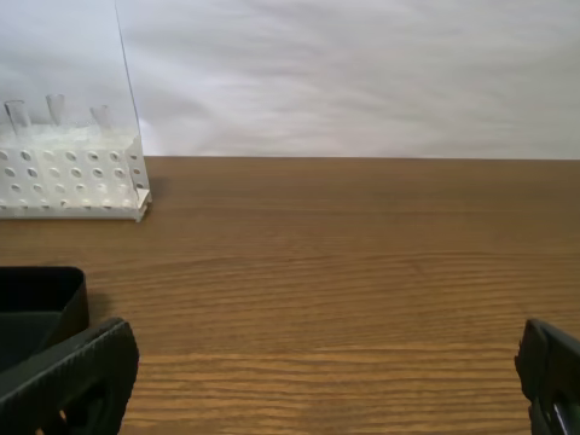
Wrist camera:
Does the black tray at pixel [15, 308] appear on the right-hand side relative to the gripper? no
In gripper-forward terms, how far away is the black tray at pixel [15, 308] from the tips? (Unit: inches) 5.6 in more.
